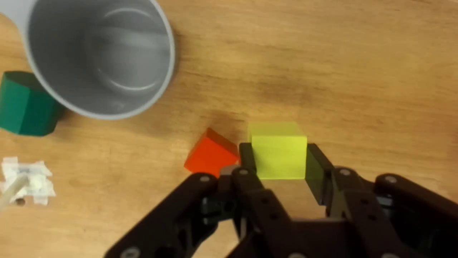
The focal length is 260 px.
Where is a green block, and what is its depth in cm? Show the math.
Position in the image: (277, 138)
Edges: (253, 150), (306, 150)
Size in pixels = 306 - 253 = 53 px
Actual size ≈ 3.2 cm
Distance from the camera = focal length × actual size / size in pixels = 260 × 3.2 / 53 = 15.7 cm
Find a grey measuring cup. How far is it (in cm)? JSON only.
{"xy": [99, 42], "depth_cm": 20.3}
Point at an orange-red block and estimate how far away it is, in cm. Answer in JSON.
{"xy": [213, 154], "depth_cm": 20.2}
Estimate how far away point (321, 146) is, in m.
0.236
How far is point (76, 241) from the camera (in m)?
0.256
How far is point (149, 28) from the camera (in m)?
0.203
